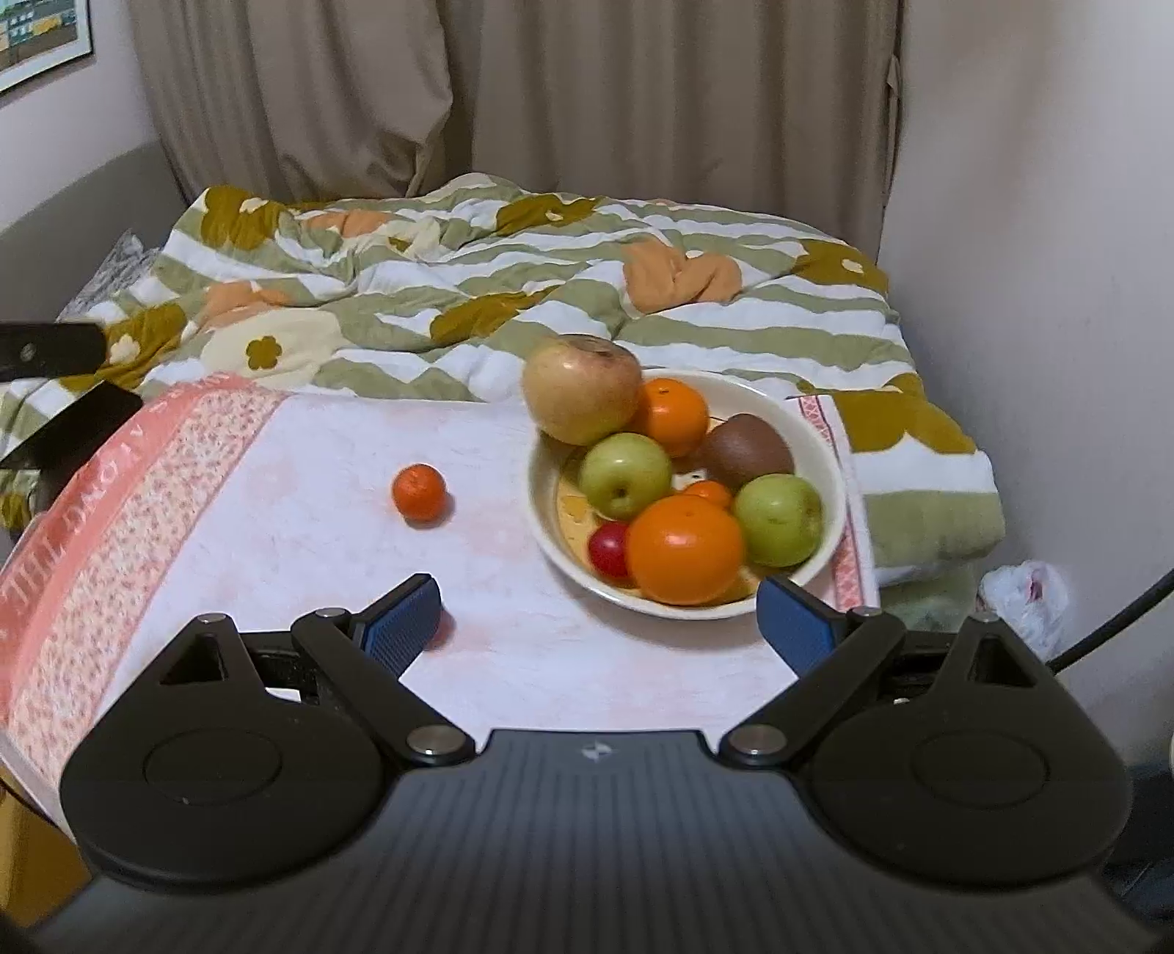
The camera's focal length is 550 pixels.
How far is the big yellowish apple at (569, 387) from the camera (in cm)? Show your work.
Real size ≈ 7.3 cm
Edges: (521, 375), (639, 406)
Apparent size = √((639 − 521)² + (406 − 375)²) = 122 px
Depth = focal length × real size ÷ apparent size = 550 × 7.3 ÷ 122 = 32.9 cm
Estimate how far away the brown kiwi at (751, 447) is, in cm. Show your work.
Real size ≈ 6.0 cm
Edges: (696, 466), (783, 437)
Apparent size = √((783 − 696)² + (466 − 437)²) = 92 px
Depth = focal length × real size ÷ apparent size = 550 × 6.0 ÷ 92 = 35.9 cm
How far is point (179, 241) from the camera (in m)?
0.958
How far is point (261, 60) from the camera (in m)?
1.009
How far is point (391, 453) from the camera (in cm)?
39.4
